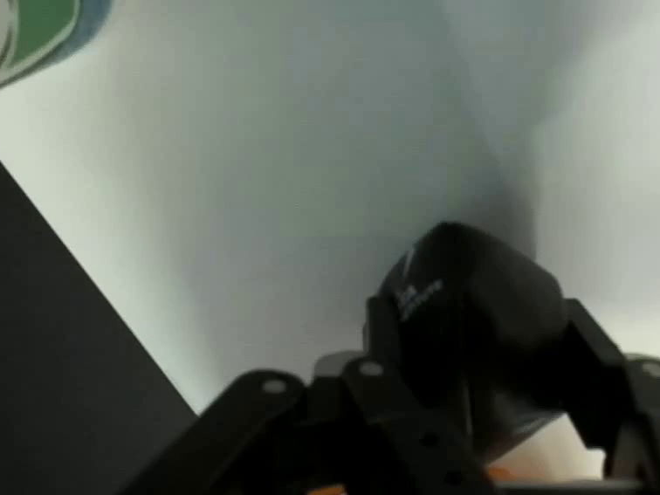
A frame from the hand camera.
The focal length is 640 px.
Q1. From the camera, how far is the spot at pixel (189, 199) in centimetres? Just the number.
A1. 19.2

Q2. Give me the depth of the spot at pixel (633, 313). [centimetres] Just the number.
A2. 18.3

Q3. Which has the larger depth value, the spot at pixel (142, 282) or the spot at pixel (143, 23)?
A3. spot at pixel (142, 282)

Q4. Estimate the camera's range to the spot at pixel (529, 473). [centimetres] Just the number.
A4. 21.1

Q5. what depth is the spot at pixel (228, 152) at
[centimetres] Just the number.
A5. 18.4

Q6. Work out how far the spot at pixel (406, 168) is from the camera's viewpoint. [centimetres] Just the number.
A6. 17.7

Q7. Work out how far the spot at pixel (633, 313) is from the spot at pixel (228, 152). [centimetres] Just the number.
A7. 12.6

